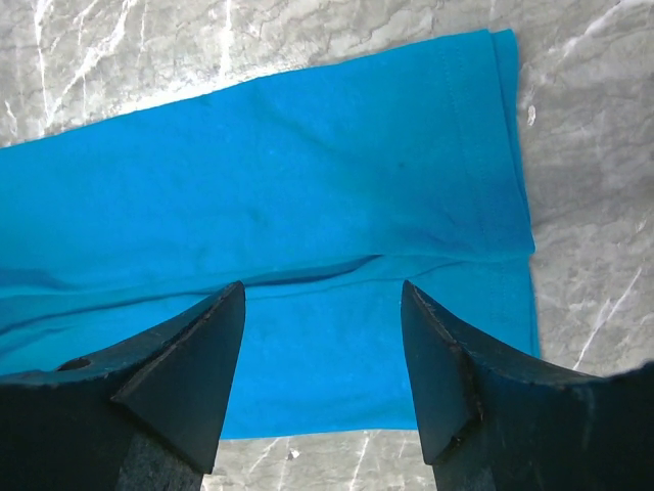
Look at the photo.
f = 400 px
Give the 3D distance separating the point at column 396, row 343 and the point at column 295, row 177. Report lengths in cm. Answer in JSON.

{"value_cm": 11.5}

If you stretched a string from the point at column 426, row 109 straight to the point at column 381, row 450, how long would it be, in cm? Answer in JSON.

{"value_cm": 22.1}

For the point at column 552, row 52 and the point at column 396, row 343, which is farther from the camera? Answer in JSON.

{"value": "point at column 396, row 343"}

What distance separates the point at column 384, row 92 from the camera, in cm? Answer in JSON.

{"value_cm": 19.6}

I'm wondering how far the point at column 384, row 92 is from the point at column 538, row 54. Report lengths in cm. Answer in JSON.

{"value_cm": 7.1}

